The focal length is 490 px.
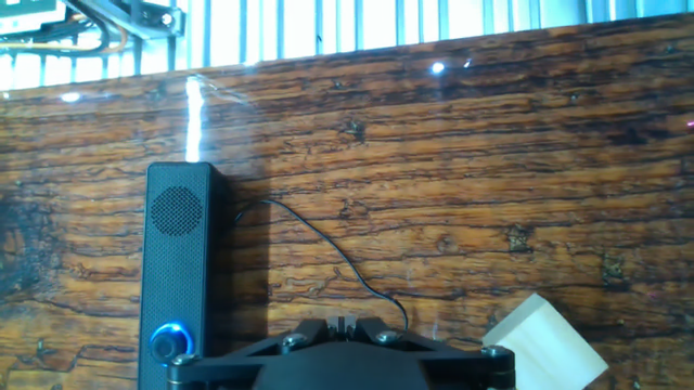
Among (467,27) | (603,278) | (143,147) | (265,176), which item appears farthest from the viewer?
(143,147)

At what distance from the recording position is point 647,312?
0.40 m

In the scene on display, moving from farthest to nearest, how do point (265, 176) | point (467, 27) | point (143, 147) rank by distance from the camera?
point (143, 147), point (265, 176), point (467, 27)

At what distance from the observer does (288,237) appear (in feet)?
1.53

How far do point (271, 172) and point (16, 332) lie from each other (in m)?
0.33

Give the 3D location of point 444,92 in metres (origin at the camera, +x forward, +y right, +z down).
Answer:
(0.447, 0.085, -0.089)

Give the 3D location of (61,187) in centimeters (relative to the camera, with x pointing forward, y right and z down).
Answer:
(52.7, -30.9, -0.3)

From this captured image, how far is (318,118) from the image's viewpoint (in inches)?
18.57

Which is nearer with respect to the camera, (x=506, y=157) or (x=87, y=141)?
(x=506, y=157)

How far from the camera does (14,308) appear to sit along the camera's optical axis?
525mm

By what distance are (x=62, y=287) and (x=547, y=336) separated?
47.1 cm

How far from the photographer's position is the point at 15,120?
1.799ft

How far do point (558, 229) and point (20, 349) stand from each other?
1.811ft

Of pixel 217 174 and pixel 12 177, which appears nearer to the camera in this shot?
pixel 217 174

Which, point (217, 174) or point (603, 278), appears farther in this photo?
point (217, 174)

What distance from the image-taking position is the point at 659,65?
0.41m

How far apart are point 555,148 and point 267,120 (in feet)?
0.88

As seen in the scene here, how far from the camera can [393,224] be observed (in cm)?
44.6

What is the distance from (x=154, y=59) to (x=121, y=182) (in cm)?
13.4

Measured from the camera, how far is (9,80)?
556 mm

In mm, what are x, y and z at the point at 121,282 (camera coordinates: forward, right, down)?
(500, -232, 93)

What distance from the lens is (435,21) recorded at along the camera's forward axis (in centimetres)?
45.6

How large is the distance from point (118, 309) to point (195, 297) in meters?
0.13
